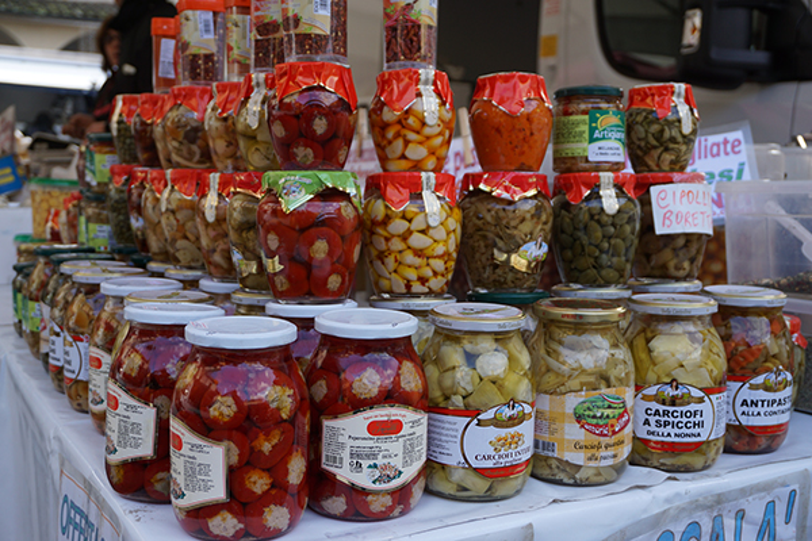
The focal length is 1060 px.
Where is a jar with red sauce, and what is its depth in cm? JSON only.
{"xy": [372, 411], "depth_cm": 100.3}
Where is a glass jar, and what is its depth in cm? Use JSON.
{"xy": [241, 432], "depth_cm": 95.9}
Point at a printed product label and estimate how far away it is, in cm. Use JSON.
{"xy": [483, 438], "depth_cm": 105.9}
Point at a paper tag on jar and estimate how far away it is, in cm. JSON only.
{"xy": [682, 208], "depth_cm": 137.2}
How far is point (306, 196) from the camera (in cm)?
117.1
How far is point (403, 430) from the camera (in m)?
1.021
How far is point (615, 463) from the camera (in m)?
1.120
